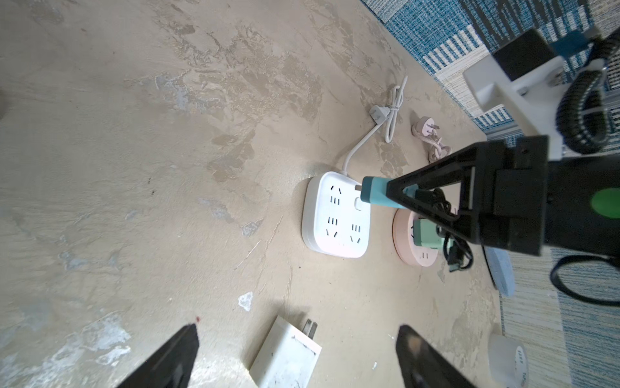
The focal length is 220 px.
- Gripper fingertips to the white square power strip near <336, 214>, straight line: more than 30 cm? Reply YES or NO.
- NO.
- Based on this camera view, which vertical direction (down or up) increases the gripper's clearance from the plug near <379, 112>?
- Down.
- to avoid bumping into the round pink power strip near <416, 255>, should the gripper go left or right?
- Left.
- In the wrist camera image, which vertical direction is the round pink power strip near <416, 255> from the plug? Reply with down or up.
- Down.
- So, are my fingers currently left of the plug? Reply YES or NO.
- YES.
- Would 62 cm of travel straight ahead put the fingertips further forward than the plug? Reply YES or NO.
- YES.
